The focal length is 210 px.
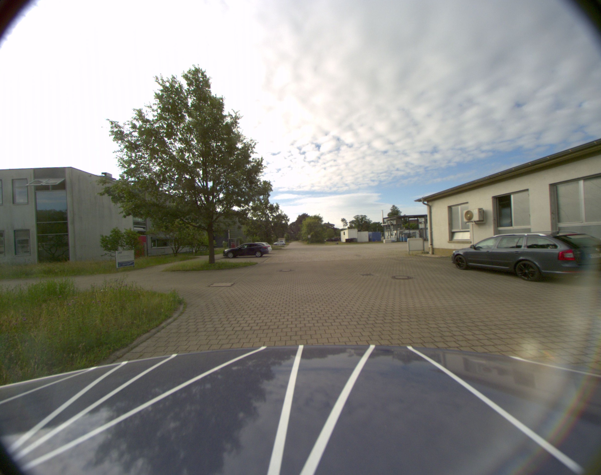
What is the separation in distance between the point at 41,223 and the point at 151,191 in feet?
41.7

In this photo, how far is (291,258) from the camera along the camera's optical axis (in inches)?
777

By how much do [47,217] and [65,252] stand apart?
316 centimetres

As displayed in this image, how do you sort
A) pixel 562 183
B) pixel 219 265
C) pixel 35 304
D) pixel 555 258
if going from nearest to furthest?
pixel 35 304
pixel 555 258
pixel 562 183
pixel 219 265

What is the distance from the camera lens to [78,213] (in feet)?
55.8

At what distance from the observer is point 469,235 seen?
12.4 m

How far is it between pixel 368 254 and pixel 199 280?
18.6 meters

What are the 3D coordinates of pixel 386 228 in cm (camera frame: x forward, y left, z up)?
(6061, -2445, 333)

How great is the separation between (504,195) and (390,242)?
43026 mm

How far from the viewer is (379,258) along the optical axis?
686 inches

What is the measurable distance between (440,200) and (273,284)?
12.5 meters

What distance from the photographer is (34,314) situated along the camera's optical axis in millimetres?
4609

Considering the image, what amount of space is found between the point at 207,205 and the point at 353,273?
967cm

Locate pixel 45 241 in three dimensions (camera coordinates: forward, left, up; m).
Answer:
(17.11, 20.76, -0.10)

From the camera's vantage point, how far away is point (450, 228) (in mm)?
13525

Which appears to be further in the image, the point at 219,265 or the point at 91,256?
the point at 91,256

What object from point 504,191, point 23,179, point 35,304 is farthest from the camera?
point 23,179

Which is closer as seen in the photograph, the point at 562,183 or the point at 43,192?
the point at 562,183

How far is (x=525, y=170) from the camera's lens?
27.6ft

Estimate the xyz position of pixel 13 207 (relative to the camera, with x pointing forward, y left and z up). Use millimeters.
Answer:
(16489, 22514, 2515)

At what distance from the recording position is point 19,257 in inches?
651

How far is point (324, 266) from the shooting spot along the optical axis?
45.8ft

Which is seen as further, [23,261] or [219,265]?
[23,261]
